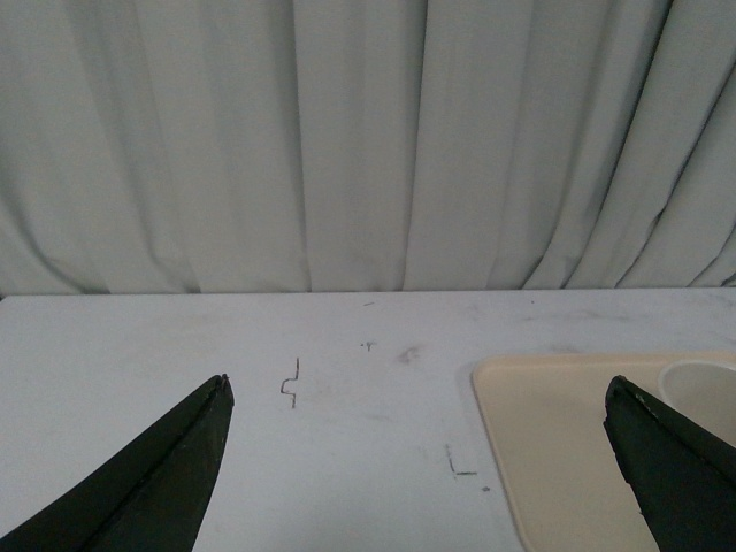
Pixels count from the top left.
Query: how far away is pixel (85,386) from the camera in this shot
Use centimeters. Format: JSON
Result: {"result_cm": 46}
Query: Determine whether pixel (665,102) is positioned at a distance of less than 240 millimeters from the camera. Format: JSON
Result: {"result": false}
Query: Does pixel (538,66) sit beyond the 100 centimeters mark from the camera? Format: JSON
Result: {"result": false}
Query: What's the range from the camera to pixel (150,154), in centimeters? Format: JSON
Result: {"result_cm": 49}
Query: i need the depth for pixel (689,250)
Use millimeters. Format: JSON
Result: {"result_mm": 576}
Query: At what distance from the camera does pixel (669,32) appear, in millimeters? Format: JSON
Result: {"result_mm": 431}
